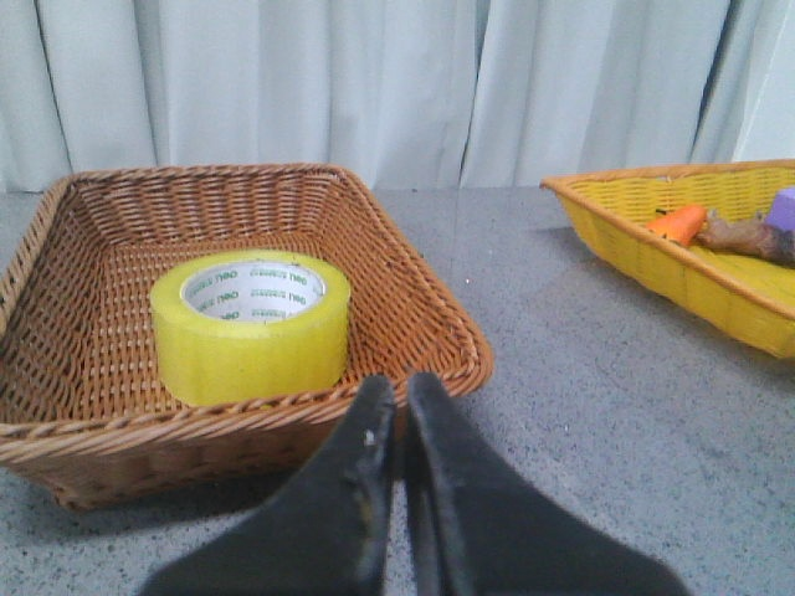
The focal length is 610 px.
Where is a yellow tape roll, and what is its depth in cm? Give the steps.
Pixel: (219, 354)
Endpoints: (155, 336), (346, 312)
Span in the image = √((346 − 155)² + (336 − 312)²) = 193 px
Actual span ≈ 10.2 cm
Depth = focal length × actual span ÷ span in the image = 610 × 10.2 ÷ 193 = 32.2 cm
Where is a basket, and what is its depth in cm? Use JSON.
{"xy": [92, 428], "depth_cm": 24.0}
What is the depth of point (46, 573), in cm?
25.9
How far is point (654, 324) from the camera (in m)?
0.486
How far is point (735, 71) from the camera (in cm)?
80.3
